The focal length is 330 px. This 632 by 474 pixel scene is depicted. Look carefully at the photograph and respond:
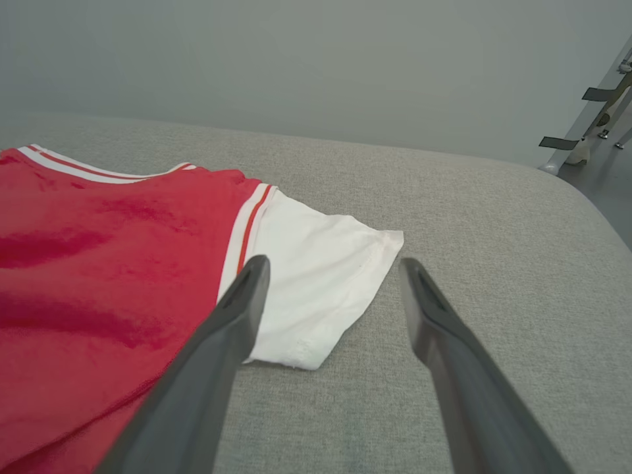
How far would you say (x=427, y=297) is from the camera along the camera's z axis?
8.7 cm

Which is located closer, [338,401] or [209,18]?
[338,401]

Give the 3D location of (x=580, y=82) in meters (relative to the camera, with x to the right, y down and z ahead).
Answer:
(0.416, -0.243, 0.484)

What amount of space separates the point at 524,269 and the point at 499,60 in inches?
15.29

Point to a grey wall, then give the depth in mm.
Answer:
[296, 65], 520 mm

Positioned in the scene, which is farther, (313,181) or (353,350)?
(313,181)

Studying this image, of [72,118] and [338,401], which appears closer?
[338,401]

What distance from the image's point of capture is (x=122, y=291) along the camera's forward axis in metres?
0.187

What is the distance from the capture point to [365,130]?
588 millimetres

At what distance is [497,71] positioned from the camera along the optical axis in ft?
1.607

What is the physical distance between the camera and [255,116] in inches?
23.37

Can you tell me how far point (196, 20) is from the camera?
486 millimetres

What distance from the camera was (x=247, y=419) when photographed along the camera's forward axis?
0.165m

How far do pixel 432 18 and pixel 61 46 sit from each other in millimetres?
609

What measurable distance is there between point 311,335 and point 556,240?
0.246m

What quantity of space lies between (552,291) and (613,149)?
1.442m

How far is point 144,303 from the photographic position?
0.604ft

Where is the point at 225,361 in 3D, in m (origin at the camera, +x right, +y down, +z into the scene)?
(-0.021, 0.028, 0.074)
